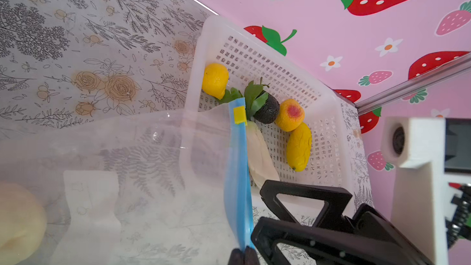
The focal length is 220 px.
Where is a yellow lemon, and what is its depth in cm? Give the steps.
Position in the image: (215, 73)
Endpoints: (211, 95), (219, 64)
Span in pixels = √((219 − 211)² + (95 − 64)²) = 32 px
True span ≈ 5.3 cm
Distance from the camera = focal length × true span / span in pixels = 220 × 5.3 / 32 = 36.4 cm
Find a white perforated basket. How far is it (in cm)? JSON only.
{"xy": [228, 46], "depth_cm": 38.0}
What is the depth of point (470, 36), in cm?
55.8
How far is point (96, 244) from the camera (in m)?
0.260
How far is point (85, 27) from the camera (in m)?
0.322
